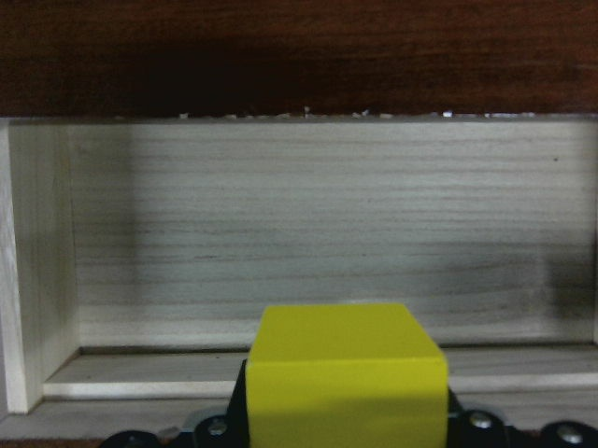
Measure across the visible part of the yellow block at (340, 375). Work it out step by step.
Actual size ≈ 4.9 cm
Edge pixels: (246, 375), (447, 375)
Size in the image = 447 − 246 = 201 px
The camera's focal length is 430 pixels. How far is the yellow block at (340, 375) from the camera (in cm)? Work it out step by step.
Depth = focal length × actual size ÷ size in the image = 430 × 4.9 ÷ 201 = 10.5 cm
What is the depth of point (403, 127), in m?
0.249
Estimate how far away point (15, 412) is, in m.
0.209
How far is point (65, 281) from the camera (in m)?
0.245
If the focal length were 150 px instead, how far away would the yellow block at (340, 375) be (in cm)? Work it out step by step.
Depth = focal length × actual size ÷ size in the image = 150 × 4.9 ÷ 201 = 3.7 cm
